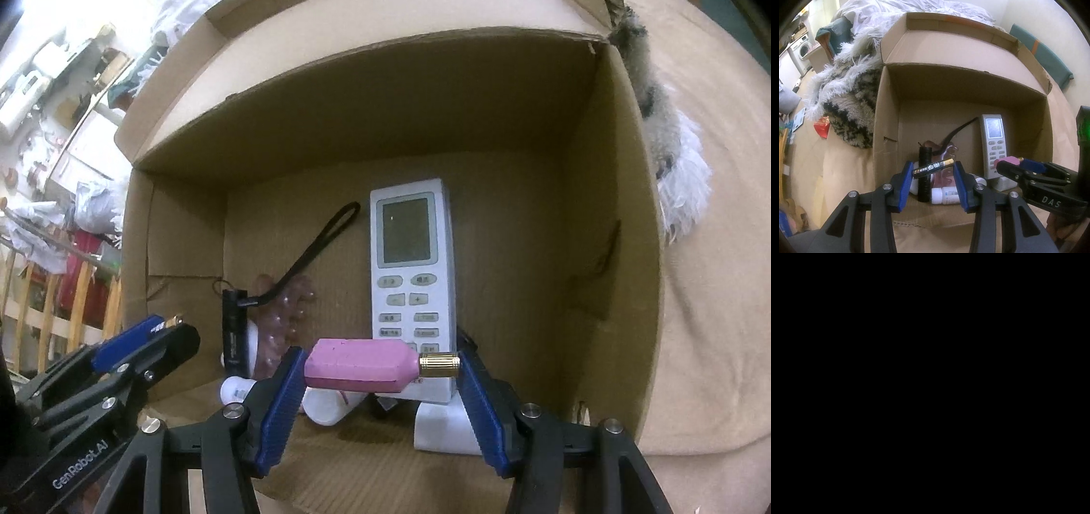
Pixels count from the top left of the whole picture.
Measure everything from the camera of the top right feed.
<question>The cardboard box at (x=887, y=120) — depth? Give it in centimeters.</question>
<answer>It's 14.3 cm away.</answer>
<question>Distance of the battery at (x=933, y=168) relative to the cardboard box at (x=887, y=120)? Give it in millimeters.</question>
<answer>My estimate is 82 mm.</answer>
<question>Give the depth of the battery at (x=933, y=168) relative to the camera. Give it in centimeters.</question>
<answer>It's 11.3 cm away.</answer>
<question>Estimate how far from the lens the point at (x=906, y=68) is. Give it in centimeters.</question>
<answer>Approximately 12.1 cm.</answer>
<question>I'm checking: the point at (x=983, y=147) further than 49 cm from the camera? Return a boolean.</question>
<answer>False</answer>
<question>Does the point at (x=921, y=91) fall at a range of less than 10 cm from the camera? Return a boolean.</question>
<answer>False</answer>
